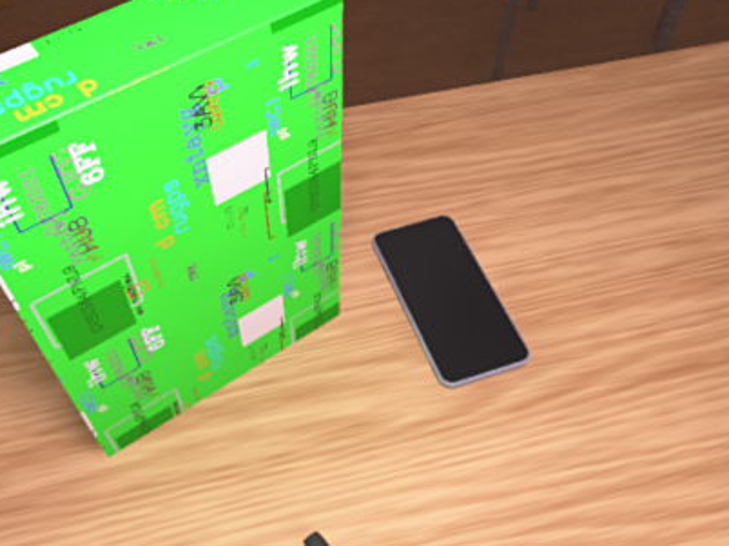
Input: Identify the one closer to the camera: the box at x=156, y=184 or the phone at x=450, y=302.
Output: The closer one is the box.
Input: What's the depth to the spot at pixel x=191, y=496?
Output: Approximately 52.9 centimetres.
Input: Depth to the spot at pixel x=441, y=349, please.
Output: It's 59.9 centimetres away.
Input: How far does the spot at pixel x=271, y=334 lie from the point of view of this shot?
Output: I'd say 57.4 centimetres.
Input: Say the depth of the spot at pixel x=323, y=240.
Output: It's roughly 53.2 centimetres from the lens.
